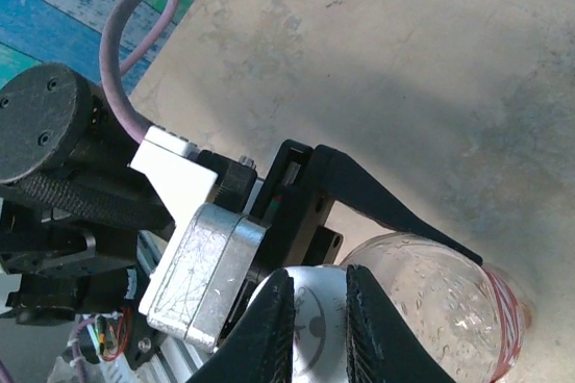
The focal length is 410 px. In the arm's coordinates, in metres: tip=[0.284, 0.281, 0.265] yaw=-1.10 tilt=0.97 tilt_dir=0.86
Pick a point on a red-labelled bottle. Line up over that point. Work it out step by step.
Red-labelled bottle: at (440, 304)
Where the gripper would land: (333, 290)
Gap right in the picture ≈ 0.008 m
Gap up in the picture ≈ -0.003 m
Picture right, in the arm's axes = (cos(yaw), sin(yaw)) = (cos(-1.10), sin(-1.10)) = (0.454, -0.891)
Picture up, in the arm's axes = (-sin(yaw), cos(yaw)) = (0.891, 0.454)
Move = gap right × picture right + gap up × picture up = 0.008 × (0.454, -0.891) + (-0.003) × (0.891, 0.454) = (0.001, -0.008) m
New position = tip + move = (0.284, 0.281) + (0.001, -0.008) = (0.285, 0.273) m
Distance to move = √(0.001² + (-0.008)²) = 0.008 m
Already lined up (within 0.02 m)? 0.008 < 0.02, so yes
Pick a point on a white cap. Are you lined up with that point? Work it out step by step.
White cap: at (317, 335)
Where the gripper would land: (333, 290)
Gap right in the picture ≈ -0.003 m
Gap up in the picture ≈ -0.011 m
Picture right, in the arm's axes = (cos(yaw), sin(yaw)) = (cos(-1.10), sin(-1.10)) = (0.454, -0.891)
Picture up, in the arm's axes = (-sin(yaw), cos(yaw)) = (0.891, 0.454)
Move = gap right × picture right + gap up × picture up = -0.003 × (0.454, -0.891) + (-0.011) × (0.891, 0.454) = (-0.011, -0.002) m
New position = tip + move = (0.284, 0.281) + (-0.011, -0.002) = (0.273, 0.279) m
Distance to move = √((-0.011)² + (-0.002)²) = 0.011 m
Lined up (within 0.02 m)? 0.011 < 0.02, so yes
